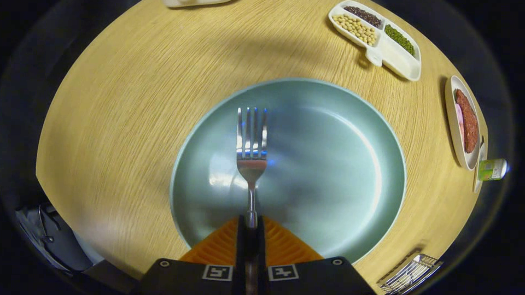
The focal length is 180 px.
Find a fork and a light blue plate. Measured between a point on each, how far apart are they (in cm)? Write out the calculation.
Fork: pixel (250, 151), depth ≈ 14.5 cm
Light blue plate: pixel (331, 183), depth ≈ 15.1 cm
Difference in the image plane ≈ 8.2 cm
Depth difference = 15.1 - 14.5 = 0.6 cm
Distance = √(difference in the image plane² + depth difference²) = √(8.2² + 0.6²) = 8.2 cm
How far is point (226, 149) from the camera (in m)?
0.148
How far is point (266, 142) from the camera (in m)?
0.146
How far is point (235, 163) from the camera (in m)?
0.148
